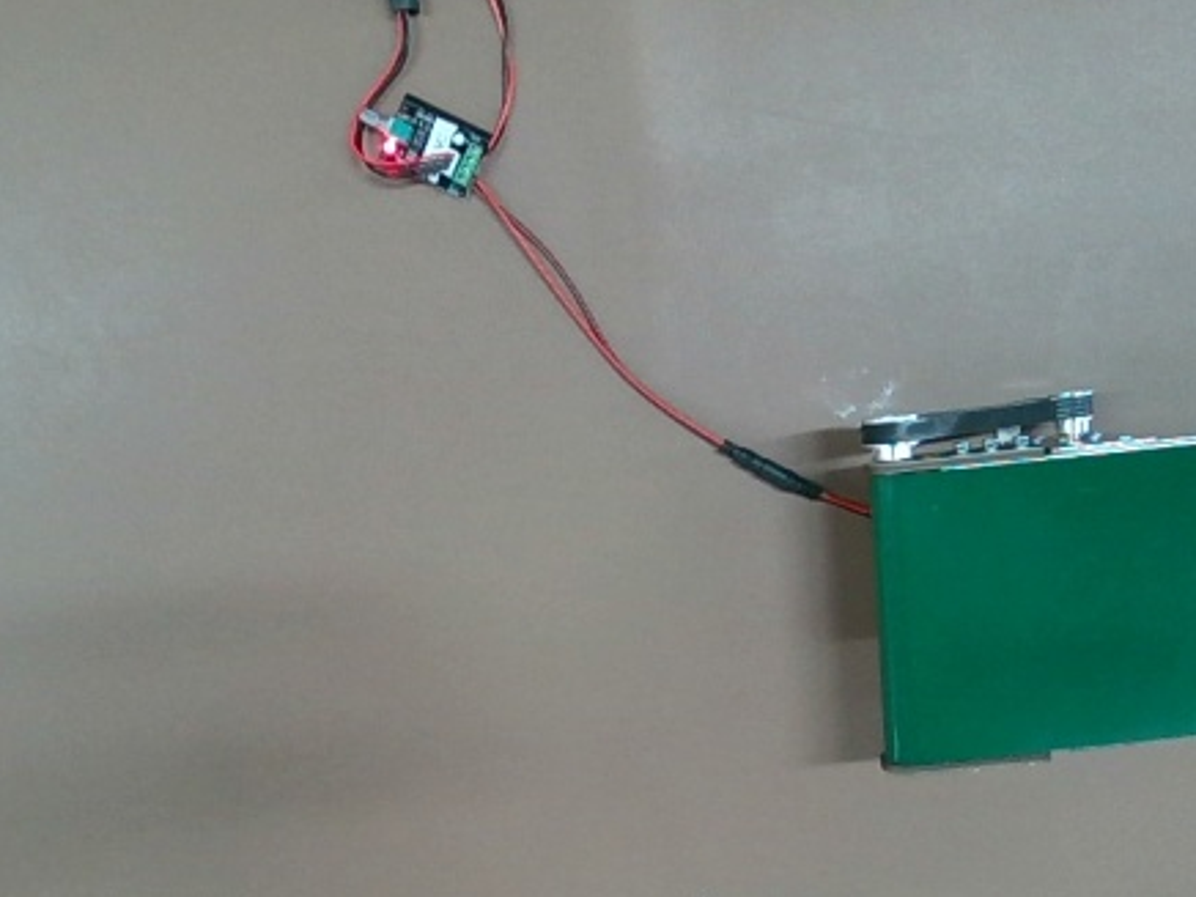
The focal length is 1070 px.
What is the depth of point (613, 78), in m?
0.541
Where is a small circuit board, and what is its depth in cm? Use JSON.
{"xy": [426, 133], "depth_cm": 54.0}
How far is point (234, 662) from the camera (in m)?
0.605
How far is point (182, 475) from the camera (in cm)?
58.5
